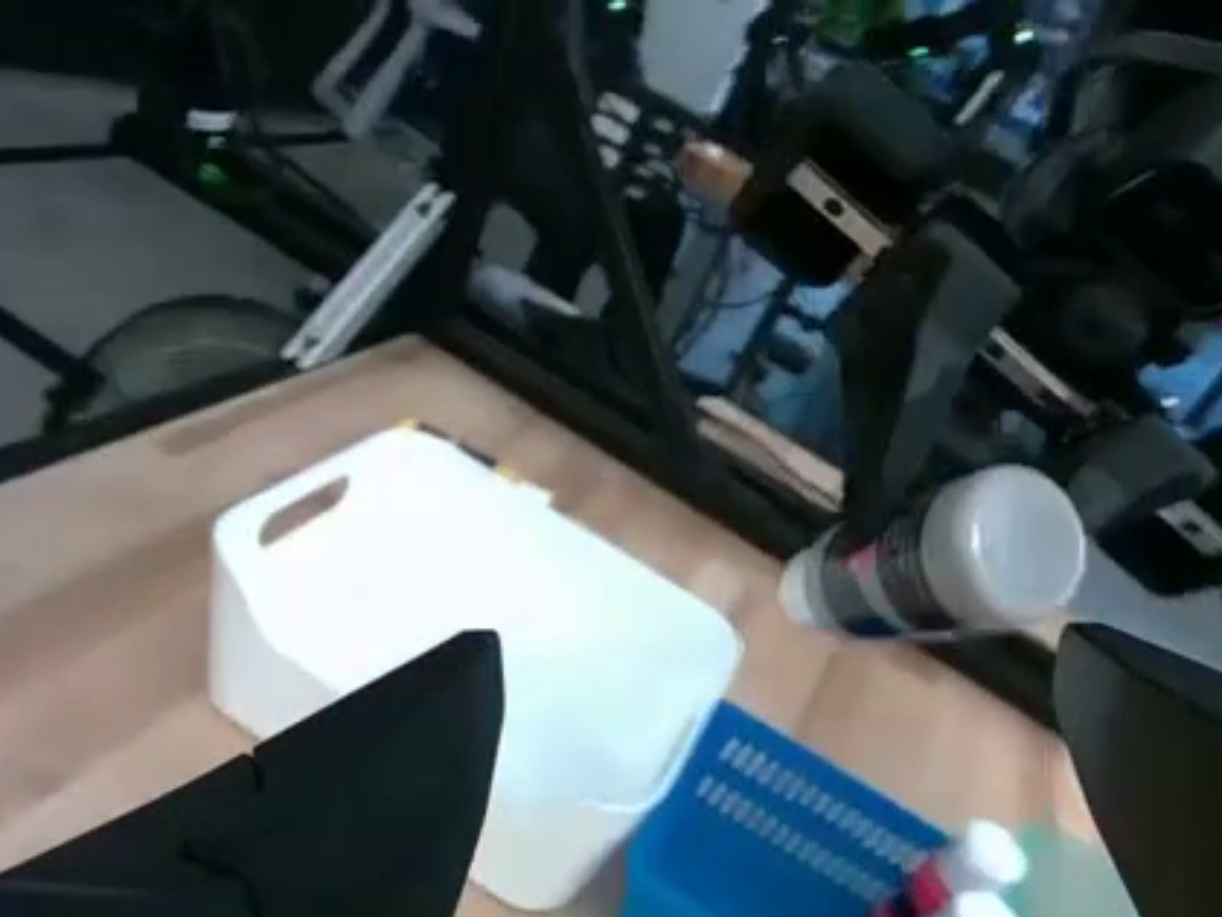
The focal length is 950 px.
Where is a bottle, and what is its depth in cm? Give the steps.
Position in the image: (967, 569)
Edges: (909, 509), (960, 633)
Apparent span = √((960 − 909)² + (633 − 509)²) = 134 px
Actual span ≈ 2.9 cm
Depth = focal length × actual span / apparent span = 950 × 2.9 / 134 = 20.6 cm
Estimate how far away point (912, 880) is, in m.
0.38
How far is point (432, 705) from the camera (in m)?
0.09
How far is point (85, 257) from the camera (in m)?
2.08
